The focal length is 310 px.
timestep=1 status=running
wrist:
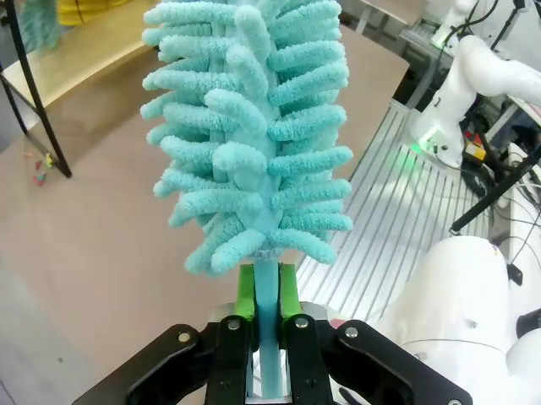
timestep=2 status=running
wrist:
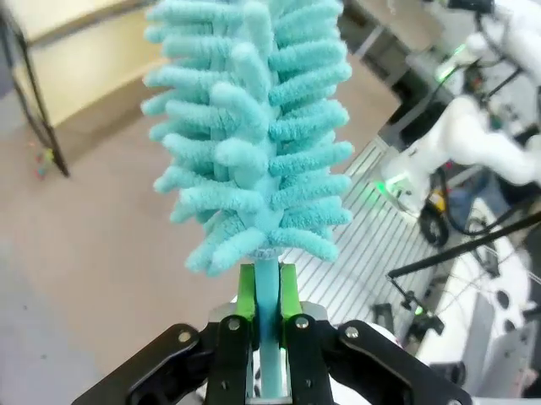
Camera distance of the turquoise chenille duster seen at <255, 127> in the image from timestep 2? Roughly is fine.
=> About 0.10 m.
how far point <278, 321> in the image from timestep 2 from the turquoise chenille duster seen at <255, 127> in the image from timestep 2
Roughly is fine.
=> About 0.08 m.
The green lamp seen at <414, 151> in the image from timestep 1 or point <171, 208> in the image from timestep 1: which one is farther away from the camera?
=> The green lamp seen at <414, 151> in the image from timestep 1.
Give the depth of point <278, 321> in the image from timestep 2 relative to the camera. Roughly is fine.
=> About 0.12 m.
